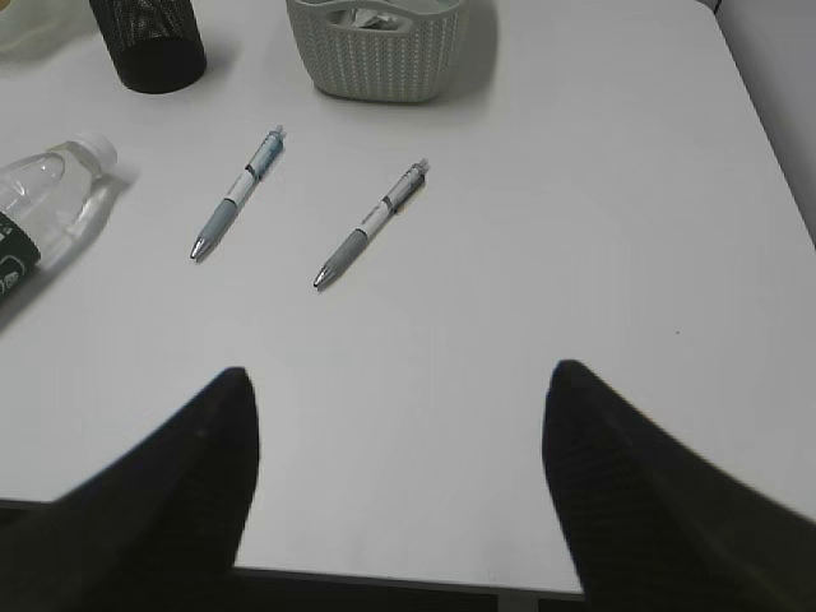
Splitting the photo into two halves along a vertical line through the gripper, is the bottle near (46, 185) found in the right or left part?
left
Which half of the photo, right or left, would you crop off to get rid of the bottle near (46, 185)?
left
